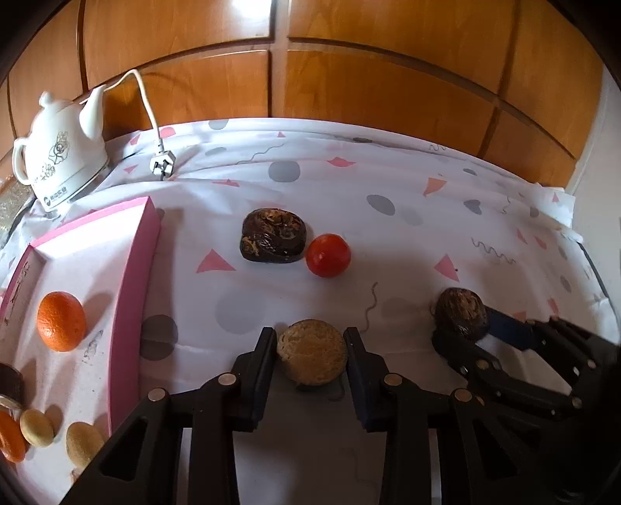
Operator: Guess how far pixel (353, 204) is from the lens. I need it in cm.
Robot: 20.8
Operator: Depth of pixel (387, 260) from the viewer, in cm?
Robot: 17.3
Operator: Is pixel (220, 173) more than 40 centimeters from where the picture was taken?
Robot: no
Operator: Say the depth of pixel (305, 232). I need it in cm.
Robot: 16.2
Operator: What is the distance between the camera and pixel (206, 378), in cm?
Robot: 10.4
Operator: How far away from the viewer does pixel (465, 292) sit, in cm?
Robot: 13.7
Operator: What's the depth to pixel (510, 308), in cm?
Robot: 15.2
